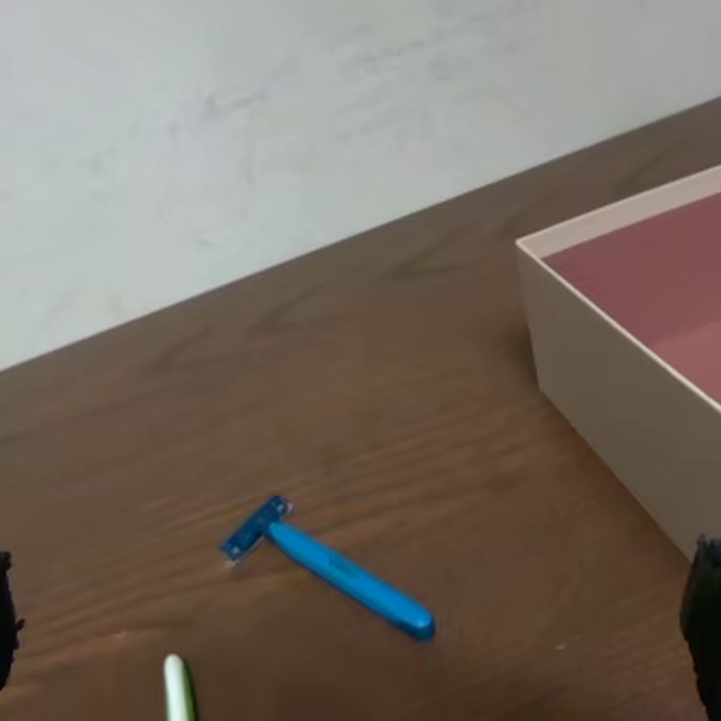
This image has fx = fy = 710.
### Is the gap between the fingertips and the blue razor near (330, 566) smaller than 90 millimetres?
No

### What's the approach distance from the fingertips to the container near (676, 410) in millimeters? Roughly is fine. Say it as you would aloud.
One hundred thirty-six millimetres

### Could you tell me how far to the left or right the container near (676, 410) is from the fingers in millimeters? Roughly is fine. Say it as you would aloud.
Right by one hundred twenty millimetres

